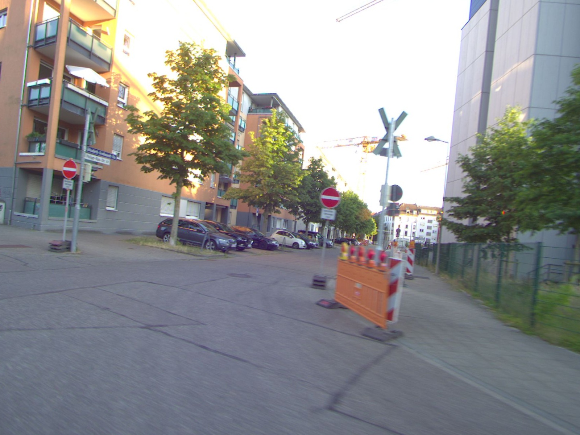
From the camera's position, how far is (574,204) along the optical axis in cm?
1109

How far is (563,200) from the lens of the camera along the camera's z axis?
40.3ft

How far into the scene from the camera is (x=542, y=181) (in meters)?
12.7

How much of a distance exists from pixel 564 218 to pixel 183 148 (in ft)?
45.9

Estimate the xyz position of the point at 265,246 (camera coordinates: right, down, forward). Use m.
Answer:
(-1.79, 2.02, 25.58)

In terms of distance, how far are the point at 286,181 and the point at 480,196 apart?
12.5 meters

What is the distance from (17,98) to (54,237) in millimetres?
7991

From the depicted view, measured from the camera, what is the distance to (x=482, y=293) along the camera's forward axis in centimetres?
1137

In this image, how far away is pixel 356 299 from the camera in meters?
7.15

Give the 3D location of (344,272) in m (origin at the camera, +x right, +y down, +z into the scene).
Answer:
(1.16, 1.13, 7.77)

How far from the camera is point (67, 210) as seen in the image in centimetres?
1729

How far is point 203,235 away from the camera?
18.2 metres

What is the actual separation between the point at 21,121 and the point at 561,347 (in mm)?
21851

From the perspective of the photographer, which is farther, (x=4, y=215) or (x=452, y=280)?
(x=4, y=215)

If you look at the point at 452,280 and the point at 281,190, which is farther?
the point at 281,190

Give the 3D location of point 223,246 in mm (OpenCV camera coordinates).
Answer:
(-3428, 1434, 17997)

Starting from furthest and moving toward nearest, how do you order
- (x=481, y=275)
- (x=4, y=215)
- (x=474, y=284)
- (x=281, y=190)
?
(x=281, y=190), (x=4, y=215), (x=474, y=284), (x=481, y=275)

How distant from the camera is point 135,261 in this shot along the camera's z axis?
12076 mm

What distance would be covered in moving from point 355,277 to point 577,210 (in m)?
7.70

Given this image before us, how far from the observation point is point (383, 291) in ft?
20.4

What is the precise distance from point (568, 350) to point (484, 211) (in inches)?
489

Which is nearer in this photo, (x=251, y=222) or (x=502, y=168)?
(x=502, y=168)

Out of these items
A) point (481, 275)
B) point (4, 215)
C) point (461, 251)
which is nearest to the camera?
point (481, 275)
